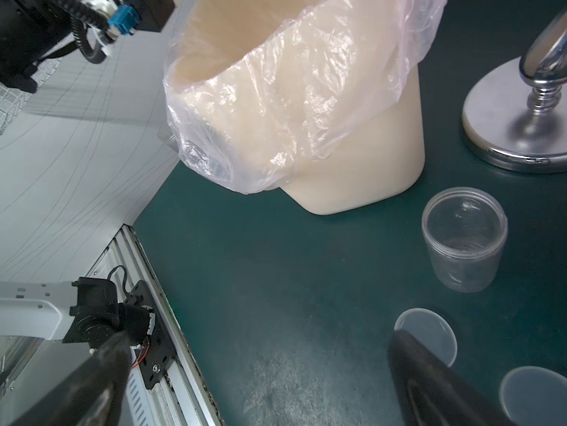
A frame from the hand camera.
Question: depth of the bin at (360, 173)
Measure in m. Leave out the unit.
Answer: 0.304

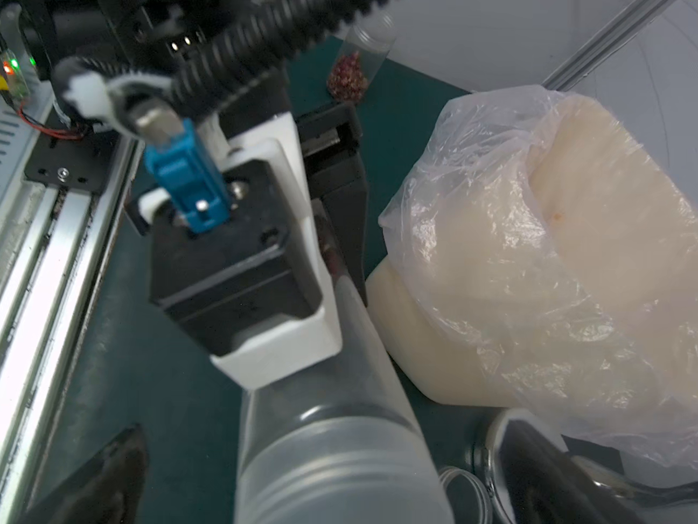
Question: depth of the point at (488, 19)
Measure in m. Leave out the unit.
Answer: 0.638

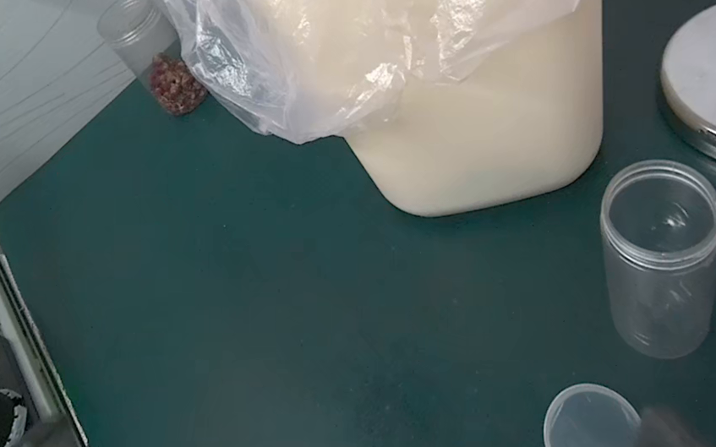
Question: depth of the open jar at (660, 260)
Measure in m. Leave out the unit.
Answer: 0.274

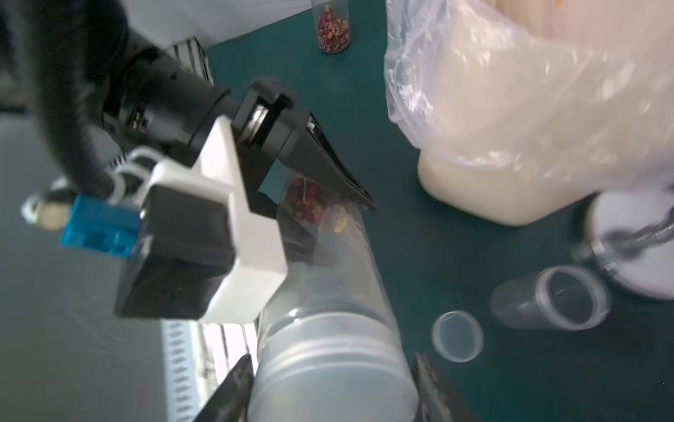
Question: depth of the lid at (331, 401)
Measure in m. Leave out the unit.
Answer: 0.083

